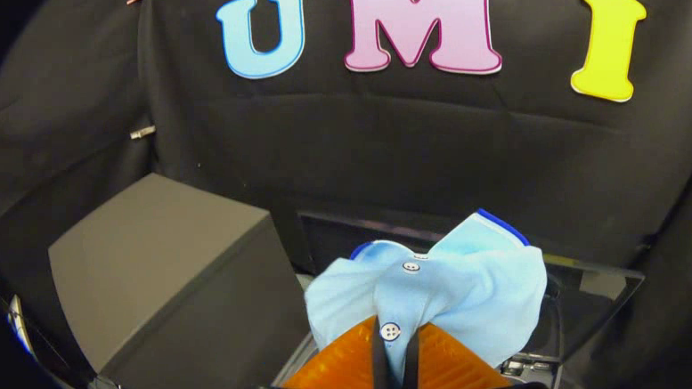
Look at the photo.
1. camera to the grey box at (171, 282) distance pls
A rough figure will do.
251 millimetres
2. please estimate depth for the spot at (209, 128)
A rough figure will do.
952 millimetres
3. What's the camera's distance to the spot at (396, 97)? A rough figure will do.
617 millimetres
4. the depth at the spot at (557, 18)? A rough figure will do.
351 millimetres
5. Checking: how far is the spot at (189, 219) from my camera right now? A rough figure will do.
349 millimetres
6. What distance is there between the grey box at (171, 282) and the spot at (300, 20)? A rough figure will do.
689 millimetres
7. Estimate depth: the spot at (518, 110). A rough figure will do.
504 millimetres
